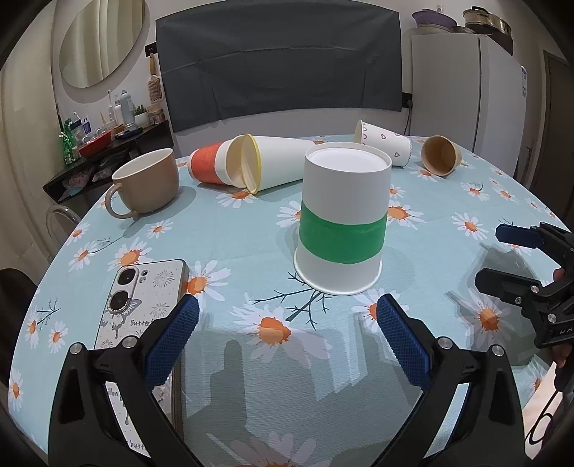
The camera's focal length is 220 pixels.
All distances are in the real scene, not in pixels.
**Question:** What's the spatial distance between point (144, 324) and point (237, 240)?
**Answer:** Straight line: 0.116 metres.

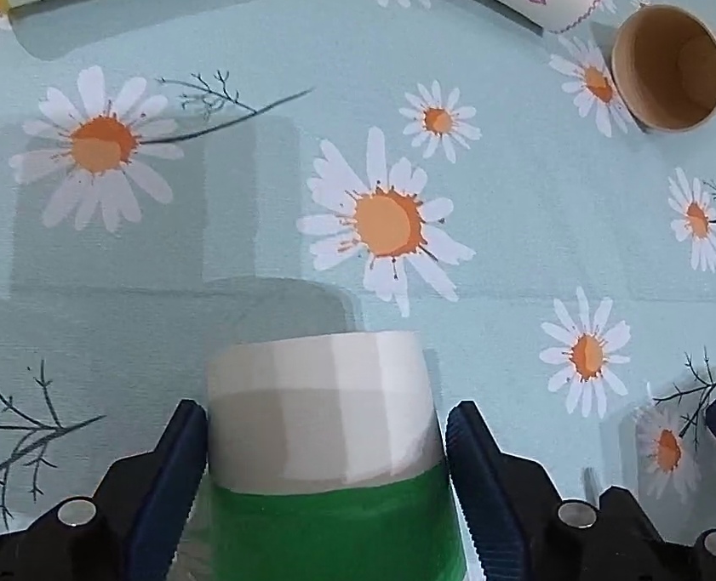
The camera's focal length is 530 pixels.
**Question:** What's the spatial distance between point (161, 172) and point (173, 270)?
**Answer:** Straight line: 0.034 metres.

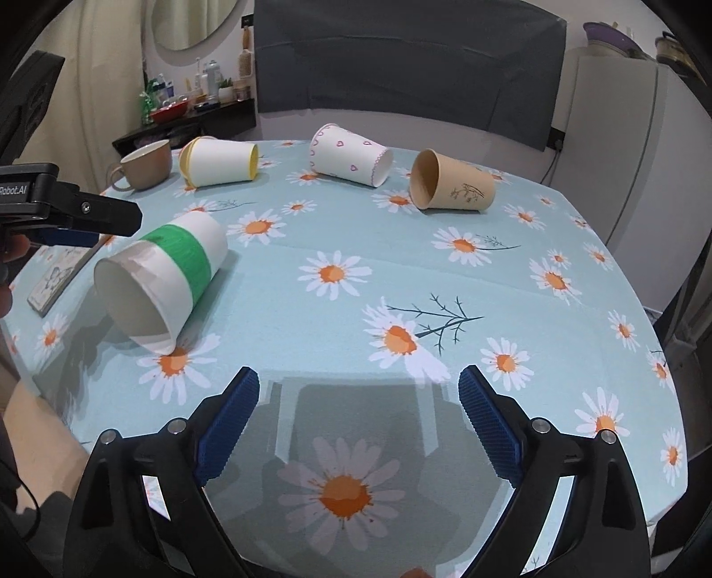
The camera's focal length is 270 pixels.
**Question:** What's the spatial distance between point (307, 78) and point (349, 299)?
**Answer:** Straight line: 1.017 metres.

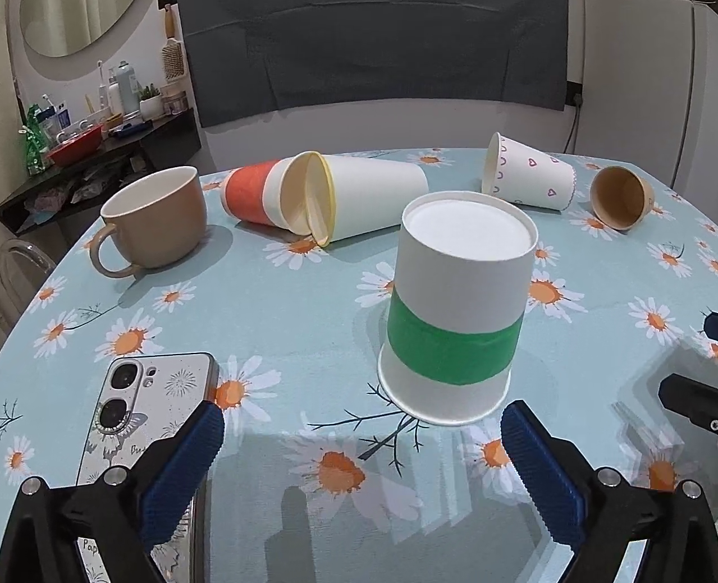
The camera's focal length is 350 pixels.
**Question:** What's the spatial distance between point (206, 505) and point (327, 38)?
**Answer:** Straight line: 0.996 metres.

